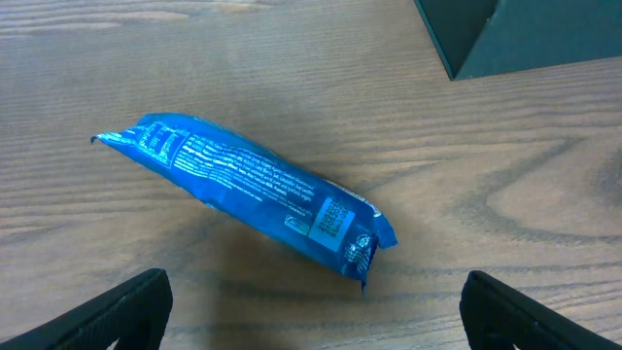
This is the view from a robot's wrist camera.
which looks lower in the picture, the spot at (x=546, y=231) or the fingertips the fingertips
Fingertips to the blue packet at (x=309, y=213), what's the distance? 7.1 centimeters
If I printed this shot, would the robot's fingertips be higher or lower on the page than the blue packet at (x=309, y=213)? lower
